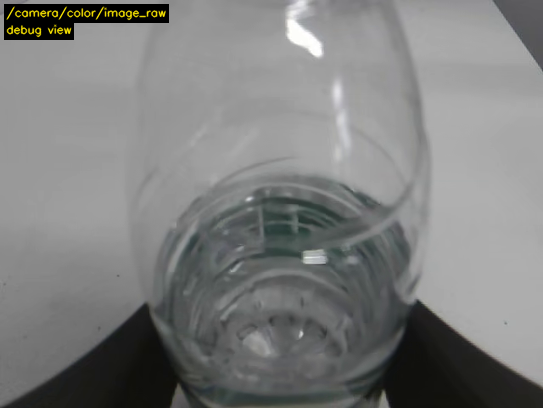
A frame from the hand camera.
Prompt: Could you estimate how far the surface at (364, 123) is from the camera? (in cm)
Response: 29.6 centimeters

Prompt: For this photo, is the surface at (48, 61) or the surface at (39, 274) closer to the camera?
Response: the surface at (39, 274)

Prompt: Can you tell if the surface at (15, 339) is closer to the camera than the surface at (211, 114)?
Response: yes

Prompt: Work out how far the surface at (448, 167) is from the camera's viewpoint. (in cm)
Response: 25.8 centimeters

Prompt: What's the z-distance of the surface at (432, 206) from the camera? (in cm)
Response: 23.2 centimeters

